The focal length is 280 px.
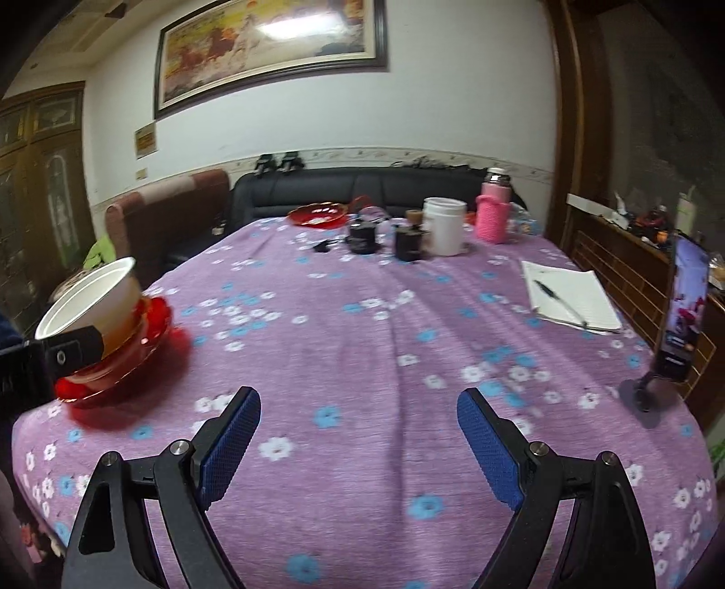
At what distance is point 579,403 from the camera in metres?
0.211

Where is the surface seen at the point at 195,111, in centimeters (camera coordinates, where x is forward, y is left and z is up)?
(145.5, 126.6, 156.5)

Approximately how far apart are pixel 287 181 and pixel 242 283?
52.93 inches

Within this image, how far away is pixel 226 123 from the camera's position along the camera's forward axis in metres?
1.524

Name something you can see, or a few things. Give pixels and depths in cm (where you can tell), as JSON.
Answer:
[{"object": "pen", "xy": [547, 289], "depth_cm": 38.6}, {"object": "white jar", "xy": [445, 226], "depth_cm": 50.1}, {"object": "stand", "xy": [641, 398]}, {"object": "pink flask", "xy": [494, 211], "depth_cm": 56.9}]

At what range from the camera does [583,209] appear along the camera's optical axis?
3.100 feet

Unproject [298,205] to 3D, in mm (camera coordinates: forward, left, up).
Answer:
(1552, 355, 636)

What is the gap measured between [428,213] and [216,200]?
1.676 meters

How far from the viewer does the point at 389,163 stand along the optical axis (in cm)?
160.7

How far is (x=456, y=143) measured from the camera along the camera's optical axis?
1.480 m

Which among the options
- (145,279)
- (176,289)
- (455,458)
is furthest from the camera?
(145,279)

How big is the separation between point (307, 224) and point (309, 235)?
7.2 centimetres

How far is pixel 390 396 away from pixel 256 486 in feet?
0.459

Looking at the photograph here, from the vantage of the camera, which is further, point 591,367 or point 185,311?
point 185,311

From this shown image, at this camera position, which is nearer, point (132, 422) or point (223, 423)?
point (223, 423)

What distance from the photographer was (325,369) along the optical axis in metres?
0.274

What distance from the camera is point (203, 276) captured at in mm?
458

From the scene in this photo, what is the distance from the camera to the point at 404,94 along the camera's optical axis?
1.348 metres
